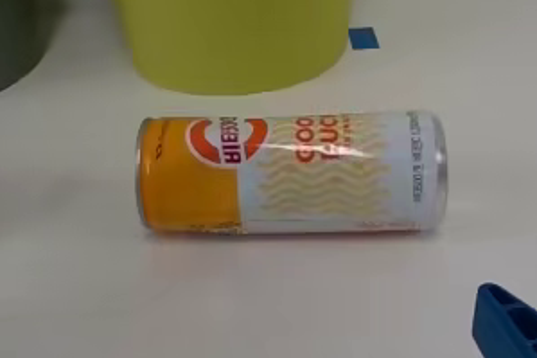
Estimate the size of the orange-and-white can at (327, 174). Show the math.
Physical size: about 13.1 cm
Edges: (136, 179), (445, 171)
Size in the image = sqrt((445 - 136)^2 + (179 - 171)^2) = 309 px
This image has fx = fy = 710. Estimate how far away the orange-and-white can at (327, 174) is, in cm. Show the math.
Distance from the camera = focal length * physical size / size in the image = 710 * 13.1 / 309 = 30.1 cm
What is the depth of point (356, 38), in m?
0.506
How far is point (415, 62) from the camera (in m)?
0.464
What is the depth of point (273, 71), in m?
0.443
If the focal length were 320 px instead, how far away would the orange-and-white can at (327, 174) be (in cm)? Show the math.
Distance from the camera = focal length * physical size / size in the image = 320 * 13.1 / 309 = 13.6 cm
